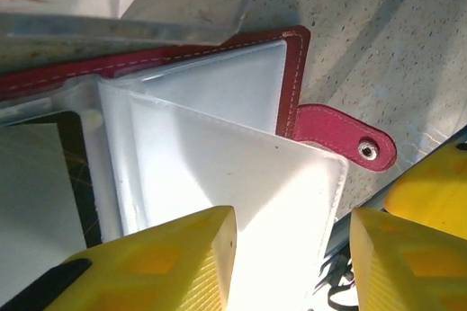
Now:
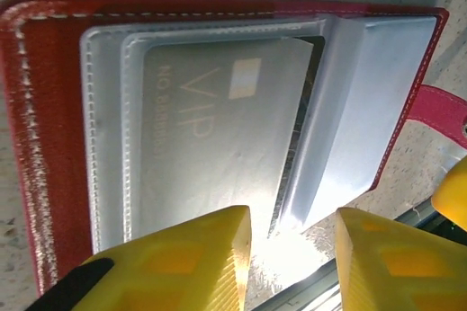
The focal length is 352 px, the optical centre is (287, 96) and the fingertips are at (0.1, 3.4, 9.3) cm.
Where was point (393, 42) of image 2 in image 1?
[216, 83]
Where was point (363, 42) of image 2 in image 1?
[150, 98]
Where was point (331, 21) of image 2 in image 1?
[94, 84]
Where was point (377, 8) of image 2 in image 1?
[182, 50]
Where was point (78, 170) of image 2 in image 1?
out of view
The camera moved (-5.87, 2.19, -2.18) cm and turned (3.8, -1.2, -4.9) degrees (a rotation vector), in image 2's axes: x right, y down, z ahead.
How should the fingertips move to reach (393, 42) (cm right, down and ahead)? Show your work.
Match in image 1: (216, 83)
Lens distortion: small
With the camera's turn undone = (216, 83) rotated by (-3.8, 1.2, 4.9) degrees = (224, 101)
Parallax in x = 224 − 393 = -169 px
Pixels from centre = 224 − 287 = -63 px
Depth = (focal length × move right − pixels from centre × move ahead) / parallax = (352 × (-5.87) − (-63) × (-2.18)) / (-169) = (-2066.24 − 137.34) / (-169) = -2203.58 / (-169) = 13.0 cm
Right of the camera = (x − centre x) × depth / focal length = (393 − 287) × 13.0 / 352 = 3.9 cm
Down from the camera = (y − centre y) × depth / focal length = (42 − 96) × 13.0 / 352 = -2.0 cm
From the fingertips = (right, down, depth) − fingertips = (3.9, -2.0, 13.0) − (0.1, 3.4, 9.3) = (3.8, -5.4, 3.7) cm
Would the fingertips close on that exact spot? no
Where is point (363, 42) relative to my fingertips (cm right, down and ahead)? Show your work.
Match in image 1: (150, 98)
Lens distortion: small
With the camera's turn undone = (150, 98) rotated by (-3.8, 1.2, 4.9) degrees = (158, 110)
Parallax in x = 158 − 363 = -205 px
Pixels from centre = 158 − 287 = -129 px
Depth = (focal length × move right − pixels from centre × move ahead) / parallax = (352 × (-5.87) − (-129) × (-2.18)) / (-205) = (-2066.24 − 281.22) / (-205) = -2347.46 / (-205) = 11.5 cm
Right of the camera = (x − centre x) × depth / focal length = (363 − 287) × 11.5 / 352 = 2.5 cm
Down from the camera = (y − centre y) × depth / focal length = (42 − 96) × 11.5 / 352 = -1.8 cm
From the fingertips = (right, down, depth) − fingertips = (2.5, -1.8, 11.5) − (0.1, 3.4, 9.3) = (2.4, -5.2, 2.2) cm
Would the fingertips close on that exact spot? no
